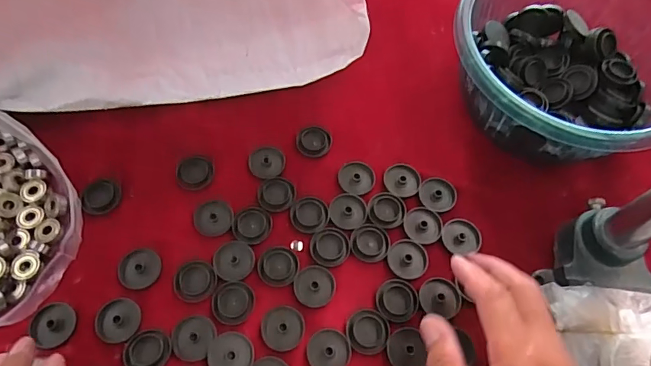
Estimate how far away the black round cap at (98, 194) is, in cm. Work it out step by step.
Edge pixels: (81, 197), (121, 197)
Actual span: about 3.5 cm
Span in pixels = 121 - 81 = 40 px
Focal length: about 450 px
Distance = focal length * actual span / span in pixels = 450 * 3.5 / 40 = 39.4 cm
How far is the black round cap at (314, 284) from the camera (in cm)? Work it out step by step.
Edge pixels: (314, 265), (314, 308)
Actual span: about 3.5 cm
Span in pixels = 308 - 265 = 43 px
Distance = focal length * actual span / span in pixels = 450 * 3.5 / 43 = 36.6 cm
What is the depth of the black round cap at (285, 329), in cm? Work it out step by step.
Edge pixels: (282, 305), (282, 352)
Actual span: about 3.6 cm
Span in pixels = 352 - 305 = 47 px
Distance = focal length * actual span / span in pixels = 450 * 3.6 / 47 = 34.5 cm
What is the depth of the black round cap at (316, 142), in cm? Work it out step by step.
Edge pixels: (296, 142), (332, 142)
Actual span: about 3.4 cm
Span in pixels = 332 - 296 = 36 px
Distance = focal length * actual span / span in pixels = 450 * 3.4 / 36 = 42.5 cm
